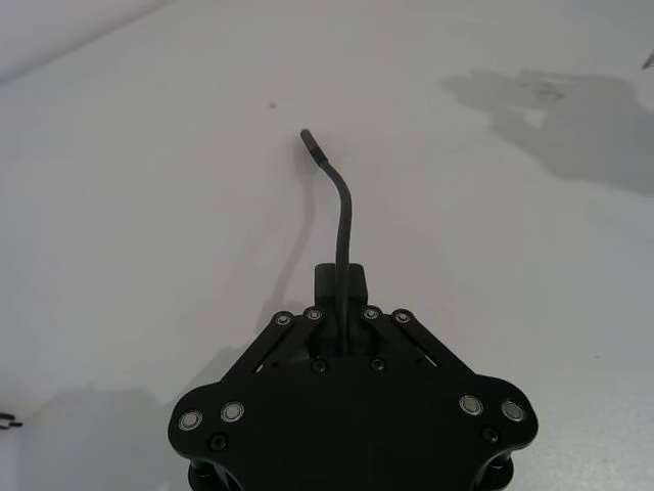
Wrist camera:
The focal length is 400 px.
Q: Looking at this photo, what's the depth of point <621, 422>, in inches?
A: 8 inches.
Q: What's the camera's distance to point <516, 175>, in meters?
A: 0.28 meters.
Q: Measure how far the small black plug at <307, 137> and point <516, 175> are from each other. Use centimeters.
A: 15 centimeters.
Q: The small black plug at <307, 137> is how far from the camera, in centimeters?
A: 30 centimeters.
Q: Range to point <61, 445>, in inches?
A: 8 inches.
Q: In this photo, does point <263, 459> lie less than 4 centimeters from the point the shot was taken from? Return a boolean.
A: False
